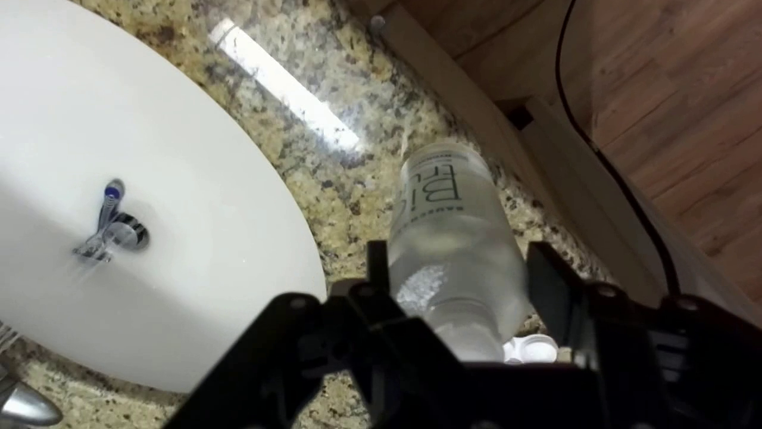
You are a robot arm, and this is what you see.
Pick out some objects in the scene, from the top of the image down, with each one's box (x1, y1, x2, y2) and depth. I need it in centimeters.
white sink: [0, 0, 326, 391]; 40.4 cm
silver faucet: [73, 179, 149, 262]; 52.4 cm

